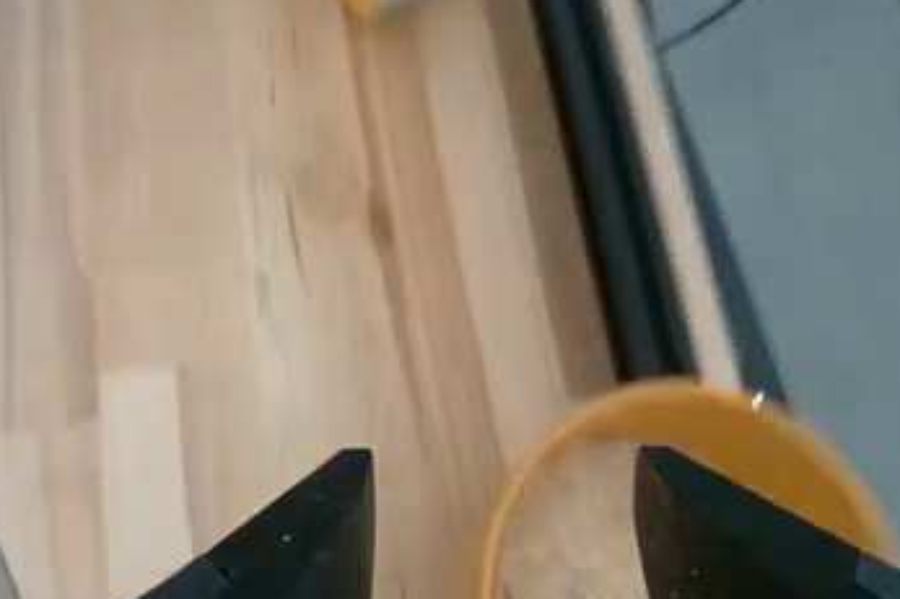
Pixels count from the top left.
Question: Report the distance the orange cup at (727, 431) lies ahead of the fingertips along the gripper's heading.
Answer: 5.2 cm

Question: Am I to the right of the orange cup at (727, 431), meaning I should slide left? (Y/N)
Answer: N

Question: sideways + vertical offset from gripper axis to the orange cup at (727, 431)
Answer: right 4.7 cm, down 2.0 cm

